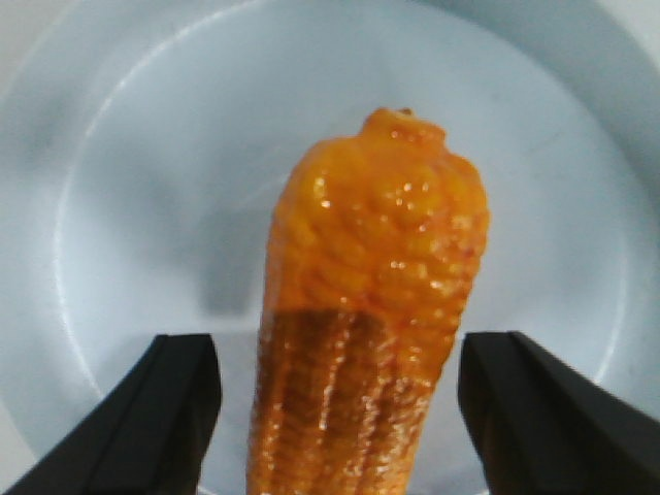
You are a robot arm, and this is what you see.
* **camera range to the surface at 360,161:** 9.6 cm
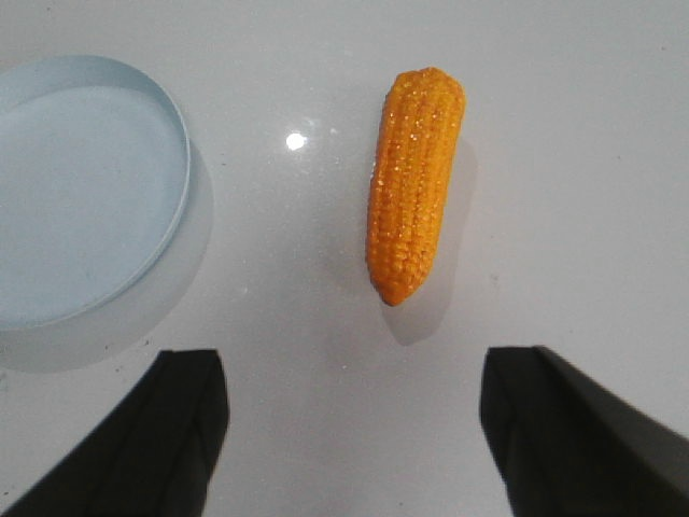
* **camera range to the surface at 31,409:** 29.9 cm
